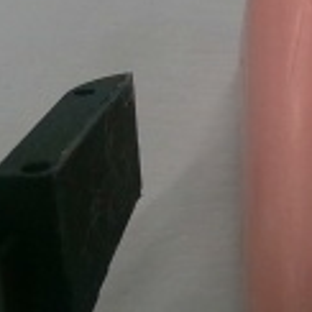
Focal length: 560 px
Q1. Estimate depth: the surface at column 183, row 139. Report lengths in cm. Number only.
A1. 14.5

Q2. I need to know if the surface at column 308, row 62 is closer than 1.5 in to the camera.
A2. No.

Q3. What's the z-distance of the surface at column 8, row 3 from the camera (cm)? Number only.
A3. 15.9

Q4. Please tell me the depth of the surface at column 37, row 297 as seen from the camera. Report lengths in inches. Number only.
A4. 3.3

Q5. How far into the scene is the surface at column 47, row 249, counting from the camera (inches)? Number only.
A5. 3.1

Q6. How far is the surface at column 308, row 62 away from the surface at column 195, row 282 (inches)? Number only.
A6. 2.6

